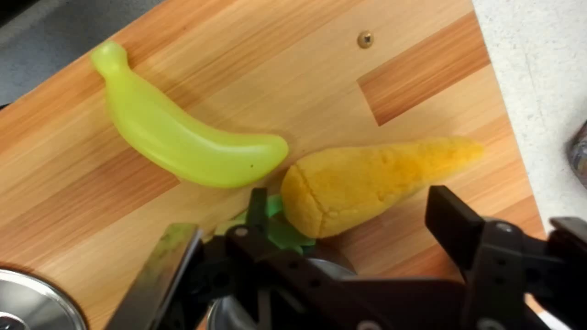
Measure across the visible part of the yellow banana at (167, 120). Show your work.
Physical size ≈ 8.4 cm
Edges: (105, 85), (264, 176)
Size in the image = √((264 − 105)² + (176 − 85)²) = 183 px
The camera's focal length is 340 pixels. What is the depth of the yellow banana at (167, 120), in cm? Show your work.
Distance = focal length × physical size ÷ size in the image = 340 × 8.4 ÷ 183 = 15.6 cm
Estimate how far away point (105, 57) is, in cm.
15.0
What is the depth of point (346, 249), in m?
0.215
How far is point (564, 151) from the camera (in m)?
0.871
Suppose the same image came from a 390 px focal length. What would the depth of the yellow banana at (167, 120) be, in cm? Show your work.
Distance = focal length × physical size ÷ size in the image = 390 × 8.4 ÷ 183 = 17.9 cm
